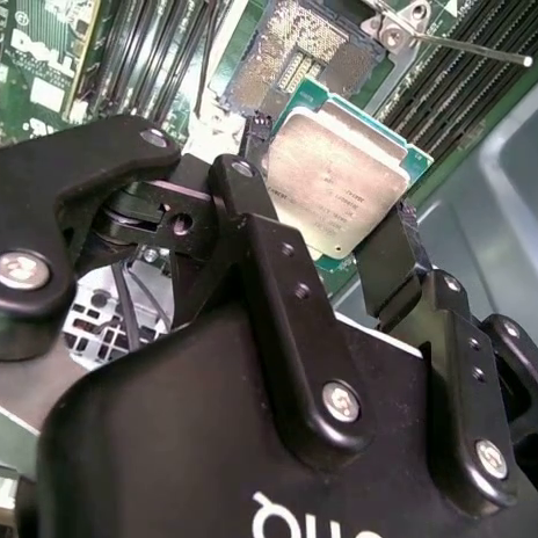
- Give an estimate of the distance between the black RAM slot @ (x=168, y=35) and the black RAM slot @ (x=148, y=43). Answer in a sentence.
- The black RAM slot @ (x=168, y=35) and the black RAM slot @ (x=148, y=43) sit about 0.9 cm from each other.
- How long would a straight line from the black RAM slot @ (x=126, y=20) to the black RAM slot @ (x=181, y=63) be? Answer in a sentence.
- The distance separating the black RAM slot @ (x=126, y=20) and the black RAM slot @ (x=181, y=63) is roughly 2.6 cm.
